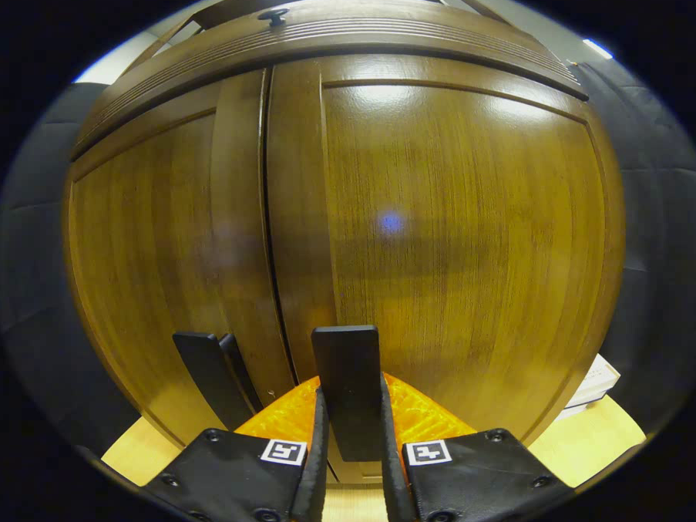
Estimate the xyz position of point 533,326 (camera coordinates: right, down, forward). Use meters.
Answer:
(0.135, 0.052, 0.136)

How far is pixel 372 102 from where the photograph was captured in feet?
0.39

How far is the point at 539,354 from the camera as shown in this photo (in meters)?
0.14

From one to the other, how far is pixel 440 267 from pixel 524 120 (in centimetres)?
14.5

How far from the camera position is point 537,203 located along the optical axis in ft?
0.43

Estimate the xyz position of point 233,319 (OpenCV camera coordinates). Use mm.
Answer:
(-75, 43, 145)

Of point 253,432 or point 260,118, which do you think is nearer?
point 253,432

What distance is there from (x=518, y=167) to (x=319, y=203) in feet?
0.44

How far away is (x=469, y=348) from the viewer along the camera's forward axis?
14.6 centimetres

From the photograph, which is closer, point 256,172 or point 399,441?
point 399,441

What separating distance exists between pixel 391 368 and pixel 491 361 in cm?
7.5

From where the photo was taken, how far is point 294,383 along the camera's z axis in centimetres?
15.5

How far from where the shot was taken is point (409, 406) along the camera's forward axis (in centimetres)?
9.3

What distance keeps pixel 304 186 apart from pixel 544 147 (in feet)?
0.58

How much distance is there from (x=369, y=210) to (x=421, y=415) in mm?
120

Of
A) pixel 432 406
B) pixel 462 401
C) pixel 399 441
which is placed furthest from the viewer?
pixel 462 401

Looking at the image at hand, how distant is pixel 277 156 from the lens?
0.408 feet

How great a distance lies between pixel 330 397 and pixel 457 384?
10.7cm

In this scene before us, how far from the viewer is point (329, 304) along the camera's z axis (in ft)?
0.47

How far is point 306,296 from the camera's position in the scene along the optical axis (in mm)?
142

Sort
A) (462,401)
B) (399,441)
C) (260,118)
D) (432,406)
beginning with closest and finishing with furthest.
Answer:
(399,441)
(432,406)
(260,118)
(462,401)

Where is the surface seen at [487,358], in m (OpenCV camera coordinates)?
(0.101, 0.079, 0.145)

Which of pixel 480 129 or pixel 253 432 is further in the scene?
pixel 480 129
